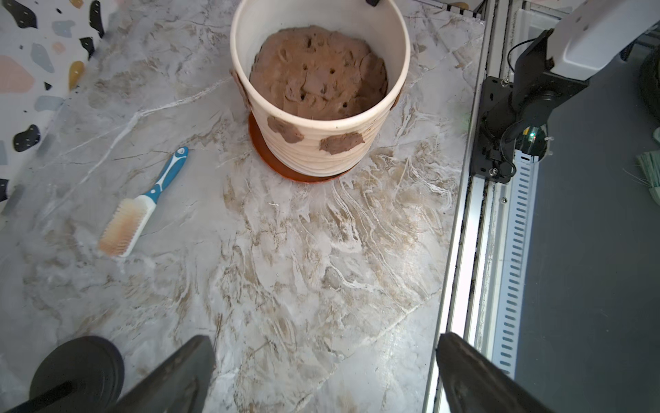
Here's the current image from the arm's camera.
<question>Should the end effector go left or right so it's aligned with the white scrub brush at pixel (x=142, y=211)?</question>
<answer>Left</answer>
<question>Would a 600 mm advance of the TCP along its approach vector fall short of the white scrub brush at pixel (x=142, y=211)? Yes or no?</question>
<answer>No</answer>
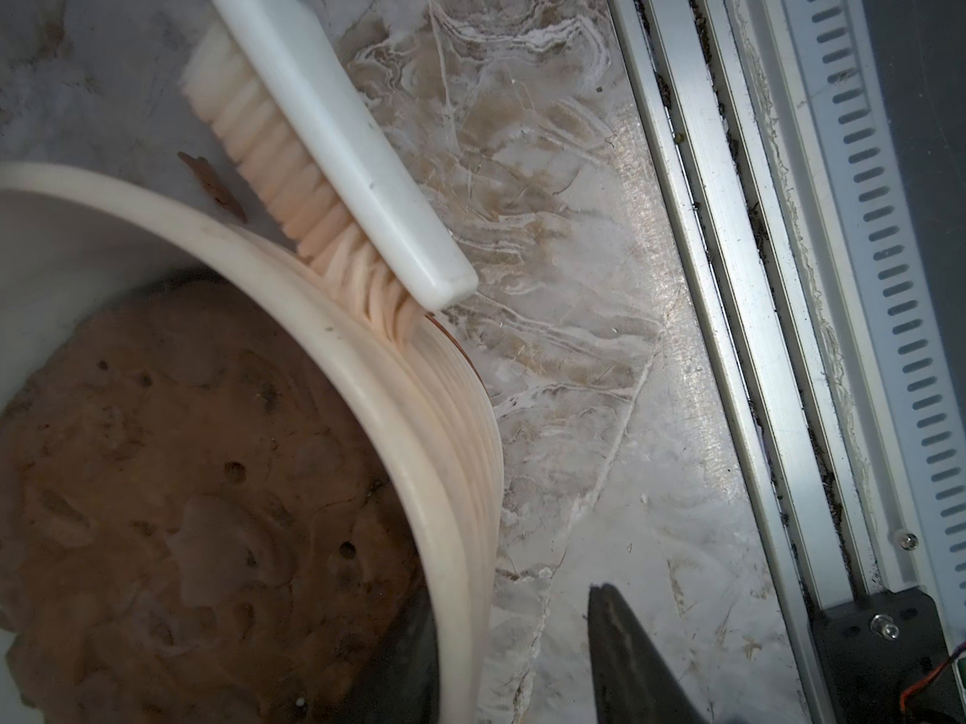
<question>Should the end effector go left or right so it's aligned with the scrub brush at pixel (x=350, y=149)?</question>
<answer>Left</answer>
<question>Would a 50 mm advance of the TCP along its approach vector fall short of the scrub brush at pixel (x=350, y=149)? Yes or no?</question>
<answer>No</answer>
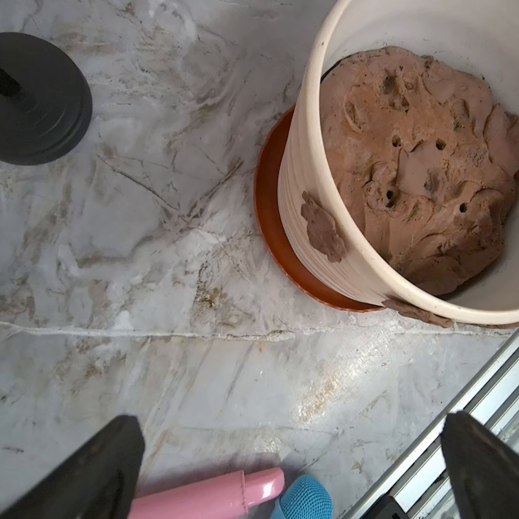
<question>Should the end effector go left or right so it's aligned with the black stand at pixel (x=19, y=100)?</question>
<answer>Left</answer>
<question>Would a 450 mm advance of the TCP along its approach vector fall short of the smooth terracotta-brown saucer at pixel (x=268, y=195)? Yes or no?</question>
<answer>No</answer>
